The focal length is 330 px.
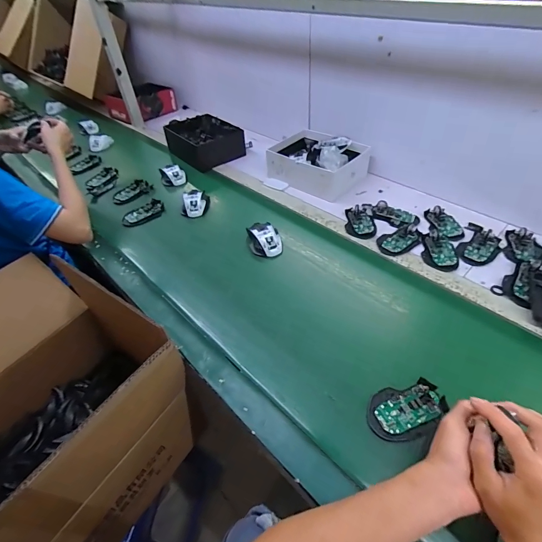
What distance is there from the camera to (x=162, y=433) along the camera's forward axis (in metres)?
0.619

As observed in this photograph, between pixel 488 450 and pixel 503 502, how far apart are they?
0.046 metres

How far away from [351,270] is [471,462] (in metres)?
0.410

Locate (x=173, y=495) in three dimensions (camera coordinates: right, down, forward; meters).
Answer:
(-0.327, 0.753, 1.091)

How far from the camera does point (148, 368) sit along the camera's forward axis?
48.9 cm

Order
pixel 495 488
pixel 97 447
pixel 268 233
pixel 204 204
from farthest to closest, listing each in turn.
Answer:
pixel 204 204
pixel 268 233
pixel 97 447
pixel 495 488

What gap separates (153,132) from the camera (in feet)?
4.581

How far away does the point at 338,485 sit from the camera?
0.431 metres

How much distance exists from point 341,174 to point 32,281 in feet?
2.627

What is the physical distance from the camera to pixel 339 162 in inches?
34.50

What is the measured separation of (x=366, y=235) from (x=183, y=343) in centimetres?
47.5

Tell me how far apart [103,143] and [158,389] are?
1.037 m

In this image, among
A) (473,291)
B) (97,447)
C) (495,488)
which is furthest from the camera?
(473,291)

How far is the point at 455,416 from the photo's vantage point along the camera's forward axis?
14.45 inches

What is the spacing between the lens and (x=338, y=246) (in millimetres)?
755

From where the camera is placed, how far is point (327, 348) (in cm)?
58.7

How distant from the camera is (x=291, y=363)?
0.564 m

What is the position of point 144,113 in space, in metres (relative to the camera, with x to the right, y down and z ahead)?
(-0.519, -0.647, 1.368)

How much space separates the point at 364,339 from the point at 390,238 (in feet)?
0.899

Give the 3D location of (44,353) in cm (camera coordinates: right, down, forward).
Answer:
(-51.1, 18.7, 74.4)

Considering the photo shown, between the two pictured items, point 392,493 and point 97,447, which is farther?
point 97,447

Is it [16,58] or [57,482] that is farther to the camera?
[16,58]

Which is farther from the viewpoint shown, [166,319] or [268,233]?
[268,233]
